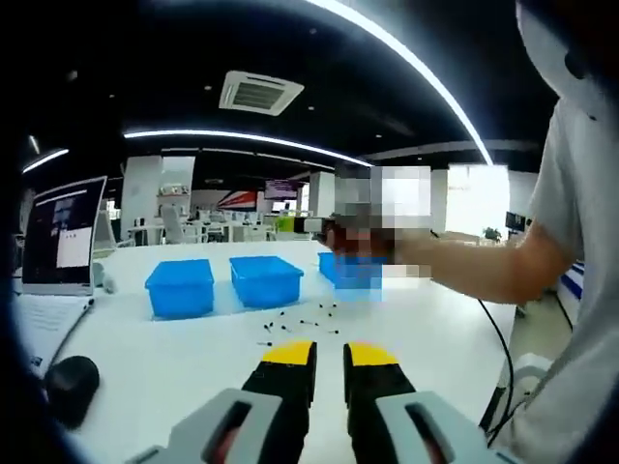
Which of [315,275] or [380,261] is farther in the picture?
[315,275]

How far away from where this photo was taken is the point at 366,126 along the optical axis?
3.09 m

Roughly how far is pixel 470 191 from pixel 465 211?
1.570 feet

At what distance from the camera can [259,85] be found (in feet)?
5.58

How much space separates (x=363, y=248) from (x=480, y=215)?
15.619ft

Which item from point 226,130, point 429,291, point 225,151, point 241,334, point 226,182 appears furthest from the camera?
point 226,182

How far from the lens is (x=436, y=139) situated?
3.15 m

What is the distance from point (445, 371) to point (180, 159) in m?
4.55

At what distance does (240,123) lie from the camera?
2.85 meters

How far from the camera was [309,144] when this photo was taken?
4.06 m

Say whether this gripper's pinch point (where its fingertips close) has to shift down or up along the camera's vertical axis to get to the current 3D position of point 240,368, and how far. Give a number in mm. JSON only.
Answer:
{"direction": "down", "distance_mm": 74}

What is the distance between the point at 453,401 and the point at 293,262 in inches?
24.13

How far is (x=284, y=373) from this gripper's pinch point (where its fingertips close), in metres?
0.05

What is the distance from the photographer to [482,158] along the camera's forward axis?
318.0 centimetres

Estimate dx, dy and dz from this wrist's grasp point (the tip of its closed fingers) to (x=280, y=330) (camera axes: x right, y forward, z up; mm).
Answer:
(-60, 144, -61)

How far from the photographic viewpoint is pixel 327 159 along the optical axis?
194.69 inches

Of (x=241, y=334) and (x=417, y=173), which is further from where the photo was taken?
(x=417, y=173)

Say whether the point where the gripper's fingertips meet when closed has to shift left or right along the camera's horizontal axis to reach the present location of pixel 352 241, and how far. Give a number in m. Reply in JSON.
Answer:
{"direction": "right", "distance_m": 0.046}

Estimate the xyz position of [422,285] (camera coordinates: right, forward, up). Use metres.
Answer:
(0.267, 0.506, -0.094)

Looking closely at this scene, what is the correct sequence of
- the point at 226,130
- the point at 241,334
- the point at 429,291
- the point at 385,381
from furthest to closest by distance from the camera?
the point at 226,130 → the point at 429,291 → the point at 241,334 → the point at 385,381

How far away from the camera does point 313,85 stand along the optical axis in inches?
77.54

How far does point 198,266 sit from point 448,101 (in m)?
2.93

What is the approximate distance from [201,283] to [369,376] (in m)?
0.29

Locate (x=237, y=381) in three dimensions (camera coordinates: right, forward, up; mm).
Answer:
(-85, 157, -128)

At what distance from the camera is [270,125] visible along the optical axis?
3060mm

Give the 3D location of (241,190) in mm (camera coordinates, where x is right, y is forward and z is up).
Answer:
(-2159, 4823, 1570)
